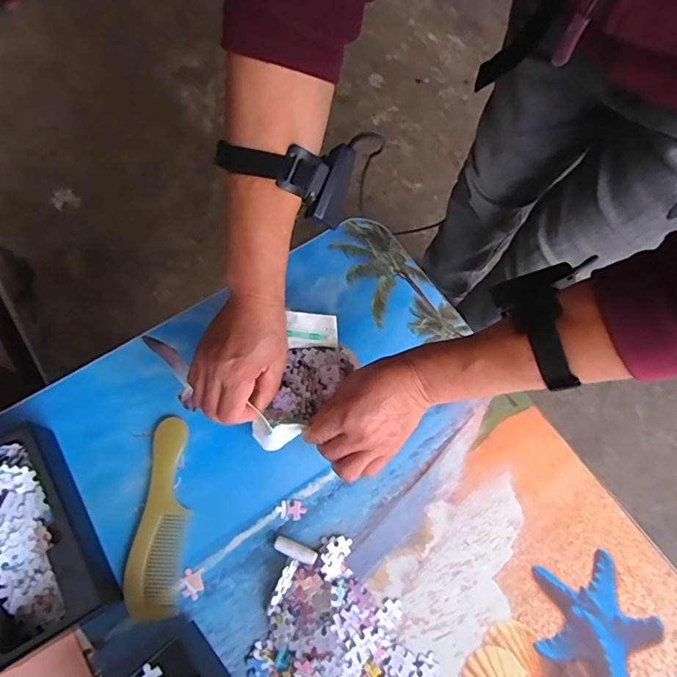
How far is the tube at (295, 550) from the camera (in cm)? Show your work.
Endpoints: (274, 541), (316, 560)
Real span ≈ 4.4 cm
Span in the image = sqrt((316 - 274)^2 + (560 - 541)^2) = 46 px
Focal length ≈ 470 px
Distance = focal length * real span / span in the image = 470 * 4.4 / 46 = 45.0 cm
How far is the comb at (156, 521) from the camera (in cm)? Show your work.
Endpoints: (172, 417), (146, 621)
Real span ≈ 20.4 cm
Span in the image = sqrt((172 - 146)^2 + (621 - 417)^2) = 206 px
Distance = focal length * real span / span in the image = 470 * 20.4 / 206 = 46.5 cm
